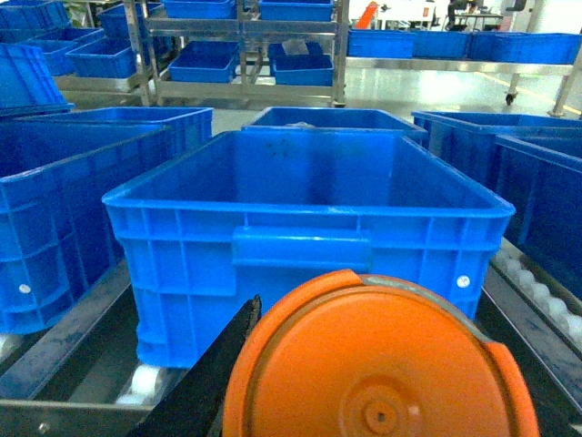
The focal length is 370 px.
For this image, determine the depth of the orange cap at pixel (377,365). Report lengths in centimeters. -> Approx. 6 cm.
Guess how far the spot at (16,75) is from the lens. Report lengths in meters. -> Approx. 0.96 m.
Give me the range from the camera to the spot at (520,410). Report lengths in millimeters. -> Approx. 60 mm.
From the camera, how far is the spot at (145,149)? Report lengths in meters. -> Approx. 0.60 m.
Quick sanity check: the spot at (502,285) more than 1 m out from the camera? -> No.
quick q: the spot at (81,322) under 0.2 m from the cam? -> No.
